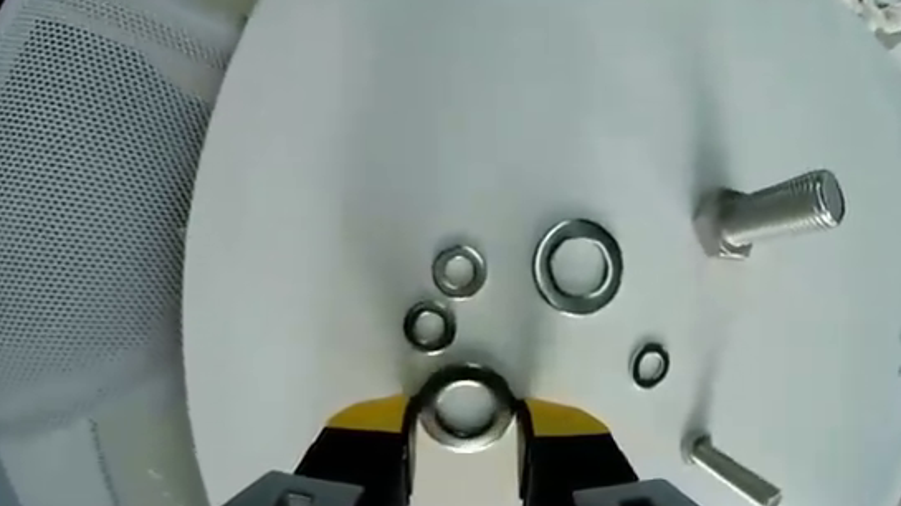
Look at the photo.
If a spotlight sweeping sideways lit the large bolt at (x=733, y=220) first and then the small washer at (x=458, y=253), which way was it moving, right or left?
Left.
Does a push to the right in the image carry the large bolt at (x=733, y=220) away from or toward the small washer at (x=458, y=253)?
Away from.
